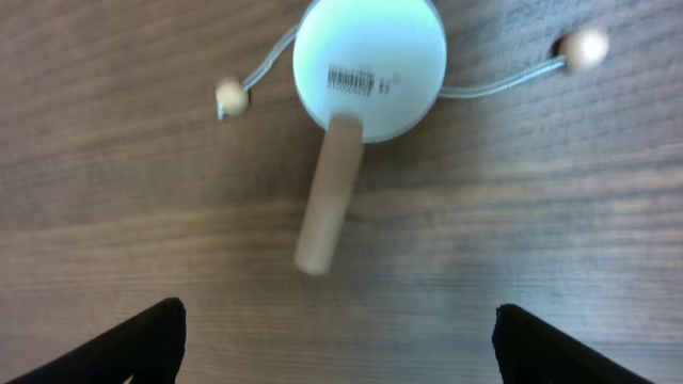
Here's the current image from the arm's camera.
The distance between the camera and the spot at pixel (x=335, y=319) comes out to sixteen centimetres.
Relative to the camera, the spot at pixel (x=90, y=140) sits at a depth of seventeen centimetres.
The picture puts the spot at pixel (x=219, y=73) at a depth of fourteen centimetres.
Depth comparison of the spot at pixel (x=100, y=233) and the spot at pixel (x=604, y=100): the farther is the spot at pixel (x=100, y=233).
